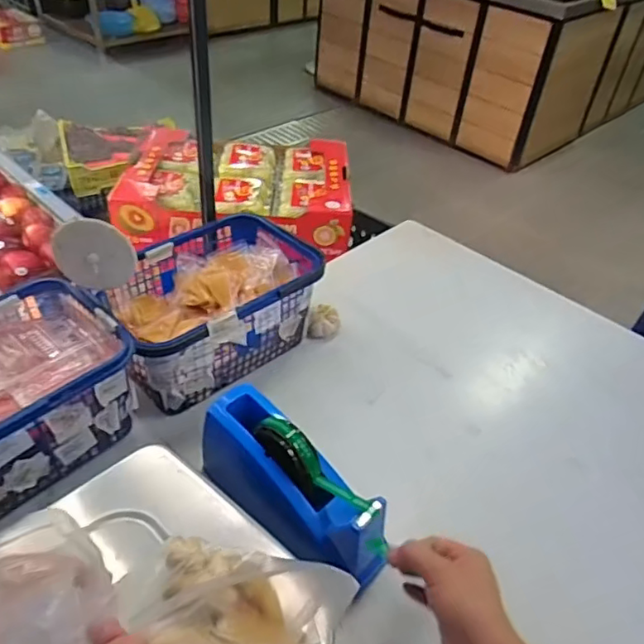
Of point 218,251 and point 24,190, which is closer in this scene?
point 218,251

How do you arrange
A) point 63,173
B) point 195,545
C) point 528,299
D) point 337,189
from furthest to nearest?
1. point 63,173
2. point 337,189
3. point 528,299
4. point 195,545

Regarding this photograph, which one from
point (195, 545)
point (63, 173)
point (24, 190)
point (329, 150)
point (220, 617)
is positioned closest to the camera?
point (220, 617)

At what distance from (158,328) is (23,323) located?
0.534 ft

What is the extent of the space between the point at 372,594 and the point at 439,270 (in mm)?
619

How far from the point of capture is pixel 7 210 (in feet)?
4.515

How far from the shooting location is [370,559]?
1.697 feet

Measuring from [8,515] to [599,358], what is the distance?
0.788 metres

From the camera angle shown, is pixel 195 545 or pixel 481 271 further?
pixel 481 271

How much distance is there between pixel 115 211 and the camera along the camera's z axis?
1.156m

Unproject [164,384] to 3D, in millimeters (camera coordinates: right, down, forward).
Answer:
(-179, 71, 650)

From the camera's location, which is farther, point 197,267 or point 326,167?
point 326,167

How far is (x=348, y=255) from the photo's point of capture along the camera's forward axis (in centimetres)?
105.0

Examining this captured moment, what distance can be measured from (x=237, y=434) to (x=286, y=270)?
11.69 inches

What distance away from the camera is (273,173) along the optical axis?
1407 mm

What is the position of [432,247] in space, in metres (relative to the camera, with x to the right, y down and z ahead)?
(0.203, -0.137, 1.051)

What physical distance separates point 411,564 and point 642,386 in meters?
0.555

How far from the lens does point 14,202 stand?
138.2cm

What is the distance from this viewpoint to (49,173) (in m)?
2.459

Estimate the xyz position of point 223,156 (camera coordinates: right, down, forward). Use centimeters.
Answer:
(-24.3, -41.0, 142.3)

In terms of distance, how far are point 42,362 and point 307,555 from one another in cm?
32.5

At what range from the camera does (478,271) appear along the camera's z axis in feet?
3.289

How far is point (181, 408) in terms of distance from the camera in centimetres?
69.0
